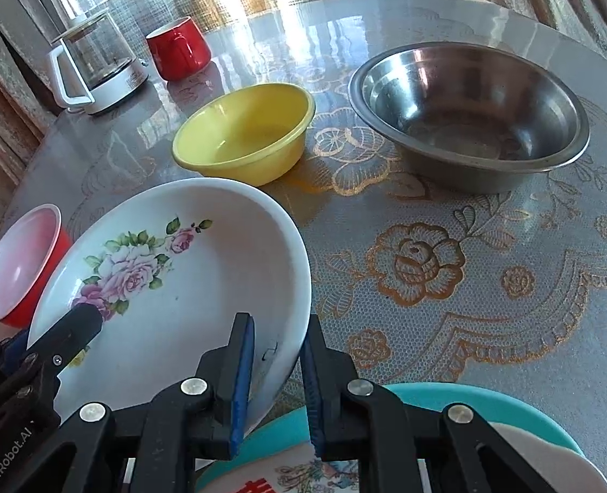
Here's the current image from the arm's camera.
### Less than 43 inches between the lens and the spot at (264, 3)? Format: JSON
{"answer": true}

### Work out how far the spot at (157, 245) is from the spot at (155, 403). (in inches) Format: JSON
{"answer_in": 4.7}

### Which of the spot at (157, 245) and the spot at (155, 403) is at the front, depth-wise? Format: JSON
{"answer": "spot at (155, 403)"}

### Distance of the spot at (394, 350) relative to the spot at (324, 174)? (in inches) Format: JSON
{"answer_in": 5.4}

### Please report the distance between the lens and the spot at (35, 155). (in inches) Format: JSON
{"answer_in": 18.2}

### What is the depth value of the spot at (395, 45)? (in inches) Format: JSON
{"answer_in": 14.3}

### The spot at (324, 174) and the spot at (394, 350): which of them is farther from the lens? Format: JSON
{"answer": "spot at (324, 174)"}

### Checking: how far is the spot at (264, 3) from the spot at (35, 155)? (in inches) Format: JSON
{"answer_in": 28.8}

